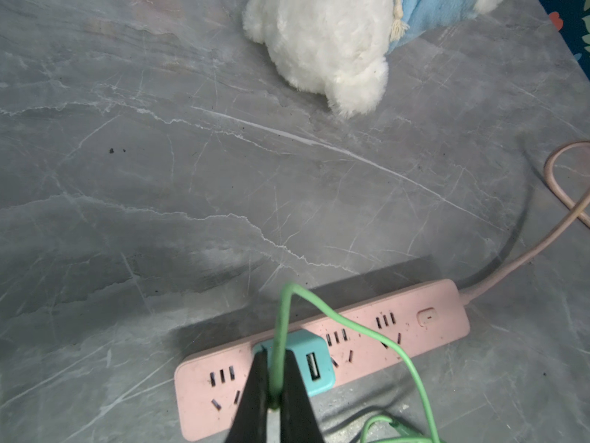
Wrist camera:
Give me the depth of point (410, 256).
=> Roughly 0.245 m.
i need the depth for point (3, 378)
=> Approximately 0.149 m.
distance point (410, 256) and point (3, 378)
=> Estimated: 0.323 m.
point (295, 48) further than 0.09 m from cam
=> yes
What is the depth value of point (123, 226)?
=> Depth: 0.190 m.
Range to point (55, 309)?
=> The depth is 0.165 m.
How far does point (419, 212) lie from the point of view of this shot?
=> About 0.260 m from the camera.
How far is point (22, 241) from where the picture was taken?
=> Looks like 0.170 m.
